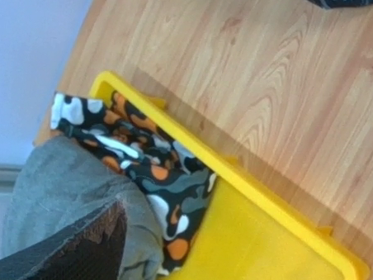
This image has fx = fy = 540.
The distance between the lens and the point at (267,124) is 53.1 cm.
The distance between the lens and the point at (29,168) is 54.3 cm.
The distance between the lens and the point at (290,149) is 51.0 cm.
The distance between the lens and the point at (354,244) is 45.3 cm.
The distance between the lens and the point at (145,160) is 54.8 cm.
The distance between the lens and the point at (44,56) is 75.3 cm.
